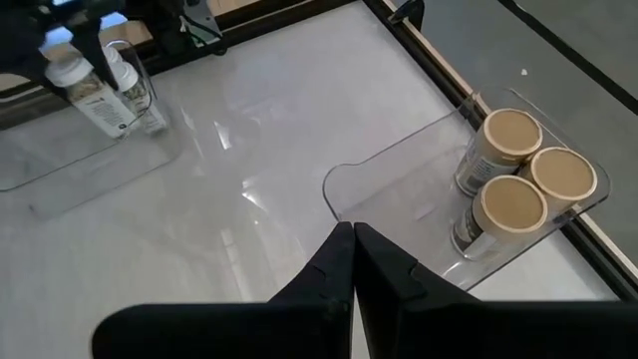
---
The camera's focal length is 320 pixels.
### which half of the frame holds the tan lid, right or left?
right

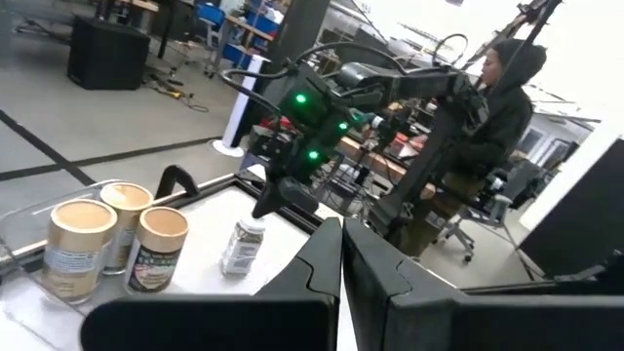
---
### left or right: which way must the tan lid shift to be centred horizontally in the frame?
right

